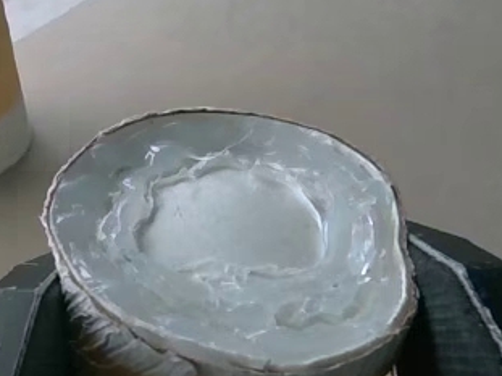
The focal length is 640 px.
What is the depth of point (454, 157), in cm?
23.7
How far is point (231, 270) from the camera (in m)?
0.083
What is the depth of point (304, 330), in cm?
7.5
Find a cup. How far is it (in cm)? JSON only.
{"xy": [221, 367], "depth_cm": 7.0}
